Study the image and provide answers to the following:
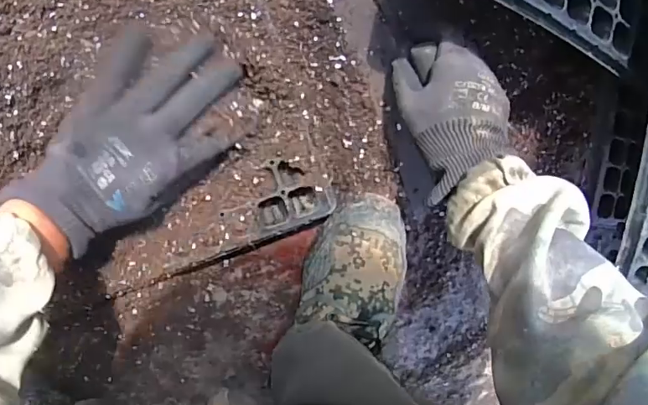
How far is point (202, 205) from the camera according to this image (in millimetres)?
391

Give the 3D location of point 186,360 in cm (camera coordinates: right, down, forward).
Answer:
(-13.6, 15.9, 48.9)

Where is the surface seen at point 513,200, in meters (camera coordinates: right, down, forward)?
(0.126, -0.006, 0.325)

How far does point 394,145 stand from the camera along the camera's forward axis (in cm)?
46.2

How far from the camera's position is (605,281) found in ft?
0.917

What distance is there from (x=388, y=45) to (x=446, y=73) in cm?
8.5

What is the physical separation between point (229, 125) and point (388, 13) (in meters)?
0.179

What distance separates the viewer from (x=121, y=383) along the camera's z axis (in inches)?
18.98

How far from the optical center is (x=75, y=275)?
15.10 inches

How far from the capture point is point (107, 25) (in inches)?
12.21

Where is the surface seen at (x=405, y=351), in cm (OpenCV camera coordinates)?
(9.5, 15.7, 55.0)

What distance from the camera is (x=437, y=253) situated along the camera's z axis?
0.514 meters

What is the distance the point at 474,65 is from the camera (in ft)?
1.195

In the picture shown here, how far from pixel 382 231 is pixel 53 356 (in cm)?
34.3

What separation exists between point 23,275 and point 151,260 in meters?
0.136

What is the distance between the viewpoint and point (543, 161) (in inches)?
19.83
